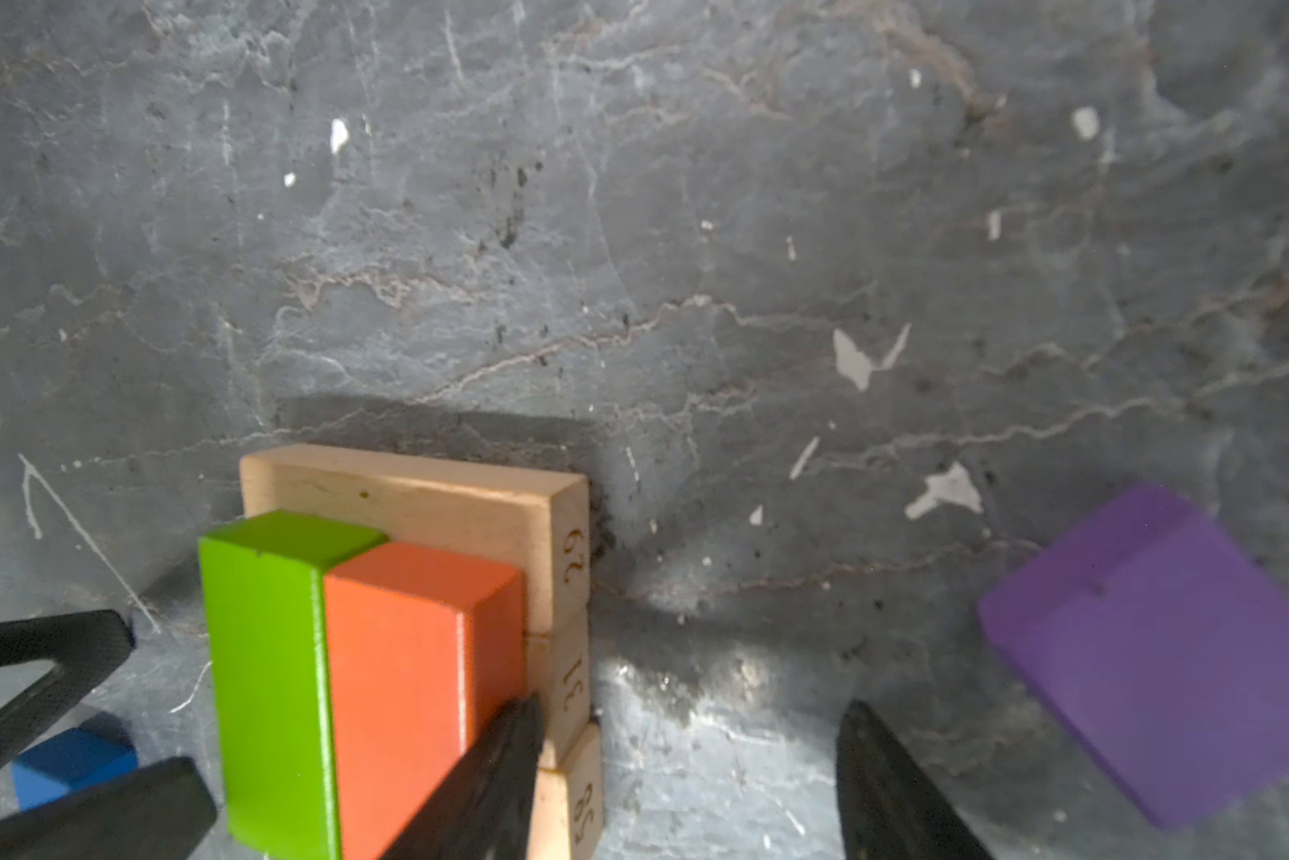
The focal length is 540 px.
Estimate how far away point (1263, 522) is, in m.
0.074
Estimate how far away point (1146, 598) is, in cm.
6.6
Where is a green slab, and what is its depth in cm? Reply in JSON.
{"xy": [267, 559], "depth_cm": 9.3}
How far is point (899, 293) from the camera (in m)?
0.084
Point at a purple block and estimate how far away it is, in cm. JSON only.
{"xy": [1151, 635], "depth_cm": 6.7}
